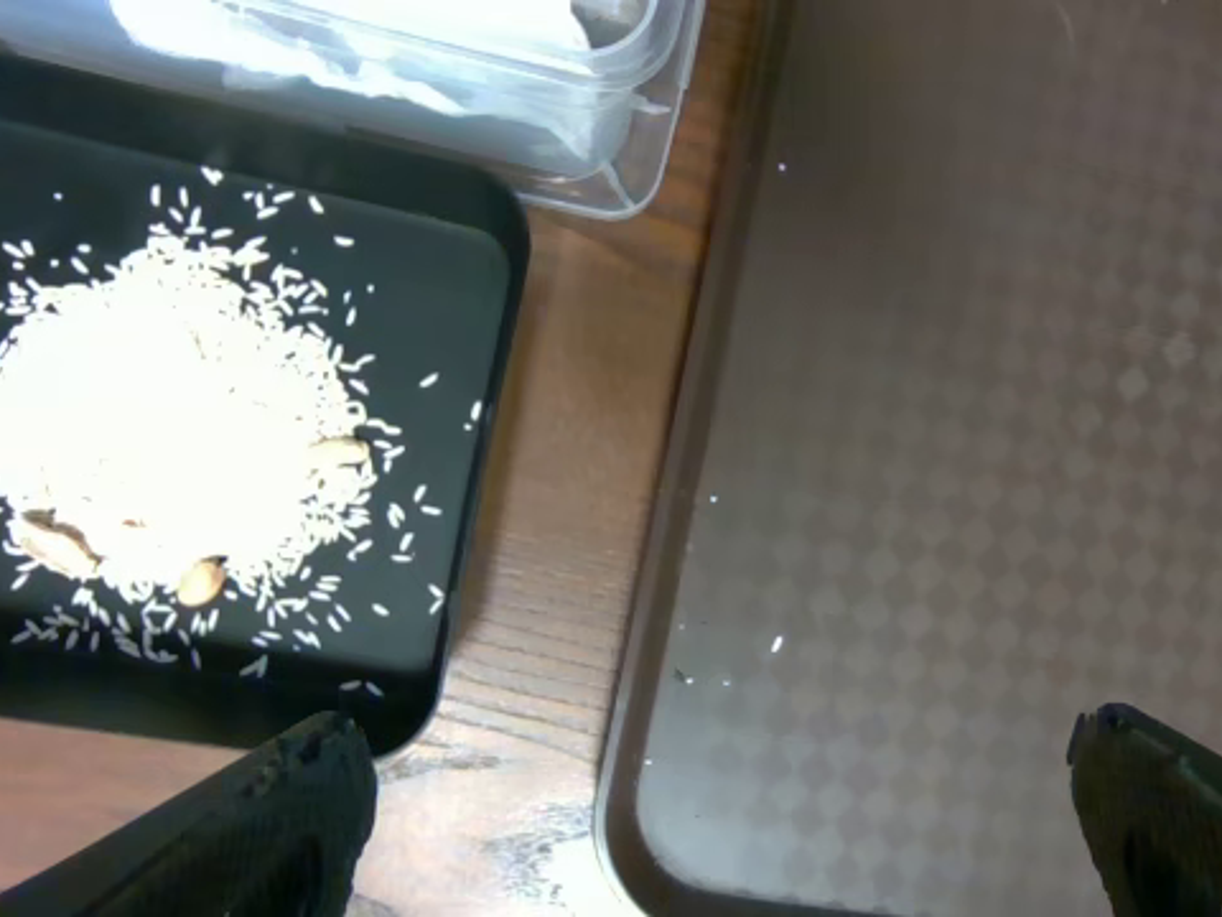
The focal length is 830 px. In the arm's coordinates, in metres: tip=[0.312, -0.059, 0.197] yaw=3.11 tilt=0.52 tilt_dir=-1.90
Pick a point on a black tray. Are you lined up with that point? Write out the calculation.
Black tray: pixel (57, 131)
Spot straight below the gripper: (618, 576)
Gap right in the image ≈ -0.187 m
Gap up in the image ≈ 0.148 m
Image right, in the arm's axes = (cos(yaw), sin(yaw)) = (cos(3.11), sin(3.11)) = (-1.000, 0.032)
Image up, in the arm's axes = (-sin(yaw), cos(yaw)) = (-0.032, -1.000)
Move = gap right × image right + gap up × image up = -0.187 × (-1.000, 0.032) + 0.148 × (-0.032, -1.000) = (0.182, -0.154) m
Target = tip + move = (0.312, -0.059) + (0.182, -0.154) = (0.494, -0.213) m
Length of the move = √(0.182² + (-0.154)²) = 0.238 m
Lined up (within 0.02 m)? 0.238 ≥ 0.02, so no
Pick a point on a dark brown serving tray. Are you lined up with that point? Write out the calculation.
Dark brown serving tray: pixel (983, 538)
Spot straight below the gripper: (618, 576)
Gap right in the image ≈ 0.140 m
Gap up in the image ≈ 0.014 m
Image right, in the arm's axes = (cos(yaw), sin(yaw)) = (cos(3.11), sin(3.11)) = (-1.000, 0.032)
Image up, in the arm's axes = (-sin(yaw), cos(yaw)) = (-0.032, -1.000)
Move = gap right × image right + gap up × image up = 0.140 × (-1.000, 0.032) + 0.014 × (-0.032, -1.000) = (-0.140, -0.010) m
Target = tip + move = (0.312, -0.059) + (-0.140, -0.010) = (0.172, -0.069) m
Length of the move = √((-0.140)² + (-0.010)²) = 0.140 m
Lined up (within 0.02 m)? 0.140 ≥ 0.02, so no
